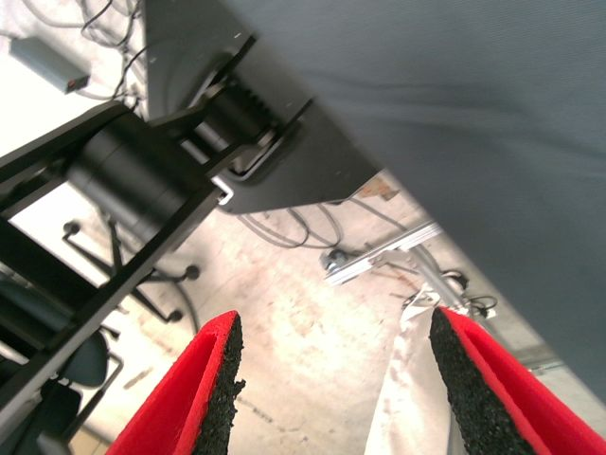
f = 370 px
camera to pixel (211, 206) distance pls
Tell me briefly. Looks like 468 mm.
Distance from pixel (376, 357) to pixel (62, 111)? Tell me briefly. ~1703 mm
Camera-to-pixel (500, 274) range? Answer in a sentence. That's 203 mm.
